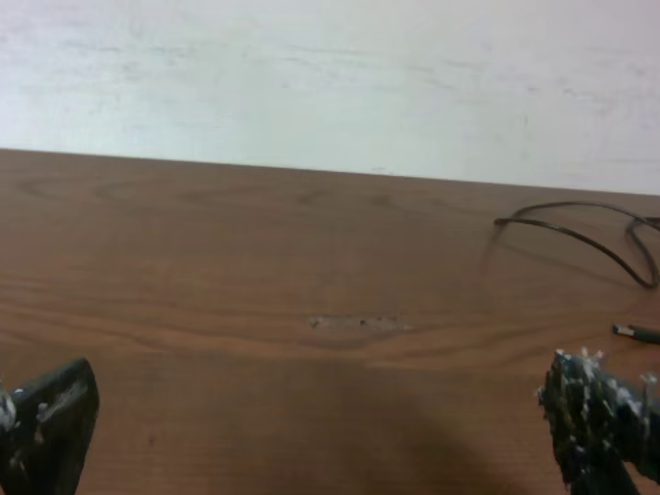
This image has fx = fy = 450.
Operator: Seen from the camera, which is farther off, the spot at column 387, row 450 or the spot at column 509, row 190? Tell me briefly.
Robot: The spot at column 509, row 190 is further away.
